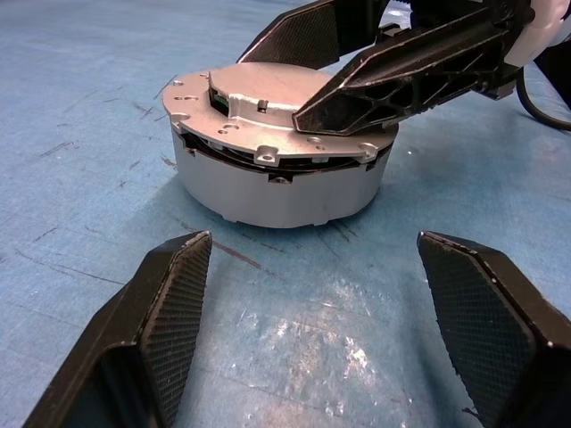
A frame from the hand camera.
> Of the surface at [19, 131] and the motor housing located at [277, 192], which one is farther from the camera?
The surface at [19, 131].
> What's the depth of the closed lid located at [268, 112] in this frame?
0.120 metres.
> For this image, is the camera closer to the surface at [185, 210] or not, when compared with the surface at [226, 146]? Yes or no?
No.
> I want the one farther from the camera, the surface at [219, 386] or the surface at [127, 226].
The surface at [127, 226].
> what's the real distance the surface at [127, 226] to the closed lid located at [268, 112]
0.074 metres.
> Is the surface at [238, 282] more than 0.05 metres from where the picture was taken? Yes or no?
Yes.
